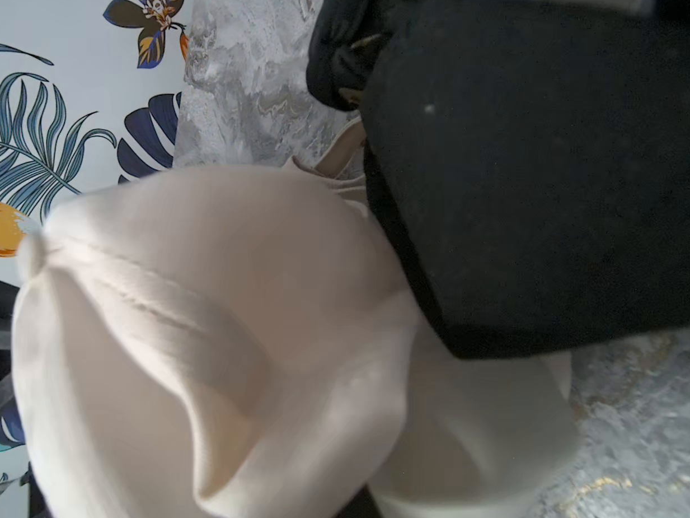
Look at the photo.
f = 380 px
Query: Along the optical axis, what's the offset from the point at column 340, row 130 to the point at column 19, row 119, in centimeters? Answer in a sentence.
Result: The point at column 19, row 119 is more remote from the camera than the point at column 340, row 130 by 18.9 centimetres.
Query: Along the optical axis, what's the offset from the point at column 651, row 502 to the point at column 17, row 41, in centimeters? Answer in a sentence.
Result: The point at column 17, row 41 is more remote from the camera than the point at column 651, row 502 by 28.2 centimetres.
Query: Along the optical axis, what's the offset from the point at column 666, row 361 to the point at column 120, row 168, in centimeters? Answer in a sentence.
Result: The point at column 120, row 168 is more remote from the camera than the point at column 666, row 361 by 39.6 centimetres.
